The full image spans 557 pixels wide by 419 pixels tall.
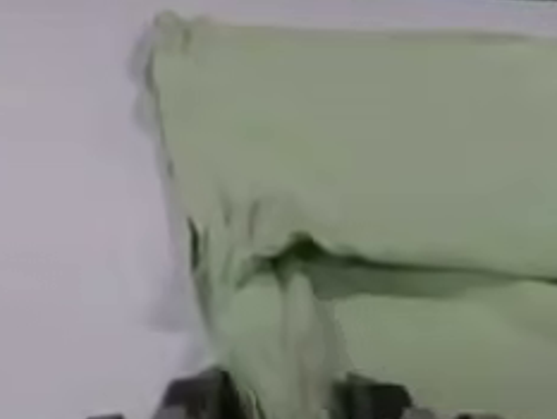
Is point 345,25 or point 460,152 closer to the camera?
point 460,152

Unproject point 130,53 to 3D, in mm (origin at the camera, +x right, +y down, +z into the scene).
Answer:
(-81, -84, 426)

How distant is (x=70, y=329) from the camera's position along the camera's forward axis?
0.838ft

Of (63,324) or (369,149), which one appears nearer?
(63,324)

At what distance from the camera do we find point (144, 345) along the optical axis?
0.25 metres

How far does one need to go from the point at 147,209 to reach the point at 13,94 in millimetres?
111

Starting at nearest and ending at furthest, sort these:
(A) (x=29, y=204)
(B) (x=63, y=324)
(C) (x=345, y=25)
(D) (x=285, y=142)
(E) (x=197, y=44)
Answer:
(B) (x=63, y=324) < (A) (x=29, y=204) < (D) (x=285, y=142) < (E) (x=197, y=44) < (C) (x=345, y=25)

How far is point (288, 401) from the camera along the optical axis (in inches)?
9.65

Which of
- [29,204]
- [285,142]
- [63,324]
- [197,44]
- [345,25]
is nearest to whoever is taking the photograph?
[63,324]

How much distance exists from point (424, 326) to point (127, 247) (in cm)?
11.1

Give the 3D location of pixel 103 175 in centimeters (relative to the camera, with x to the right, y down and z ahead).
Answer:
(-7.4, -1.4, 32.8)

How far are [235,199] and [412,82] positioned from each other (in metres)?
0.16

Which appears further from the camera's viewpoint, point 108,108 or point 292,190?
point 108,108

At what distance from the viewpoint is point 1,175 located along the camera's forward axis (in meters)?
0.32

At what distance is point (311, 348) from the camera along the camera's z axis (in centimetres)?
26.3

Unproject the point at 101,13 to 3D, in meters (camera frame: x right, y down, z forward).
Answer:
(-0.105, -0.116, 0.462)

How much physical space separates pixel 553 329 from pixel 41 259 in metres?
0.18

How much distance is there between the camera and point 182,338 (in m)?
0.26

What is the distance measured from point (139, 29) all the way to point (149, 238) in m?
0.19

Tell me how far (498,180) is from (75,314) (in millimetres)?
200

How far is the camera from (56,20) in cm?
44.8

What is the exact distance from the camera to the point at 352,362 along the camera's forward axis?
27.0cm

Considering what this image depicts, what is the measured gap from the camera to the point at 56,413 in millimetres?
227
